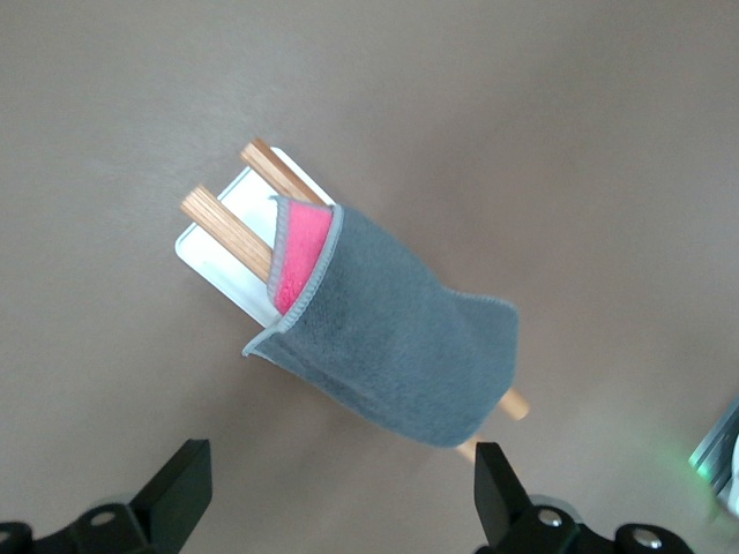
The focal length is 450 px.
<question>Which of the image's two halves, right or left, should you print if you want the part of the small white tray seen at column 245, row 196 in the print?</question>
<answer>Left</answer>
<question>If the small white tray seen at column 245, row 196 were knocked straight sideways toward the closer of the photo's left and right edges, which edge would it head for, left or right?</question>
<answer>Left</answer>
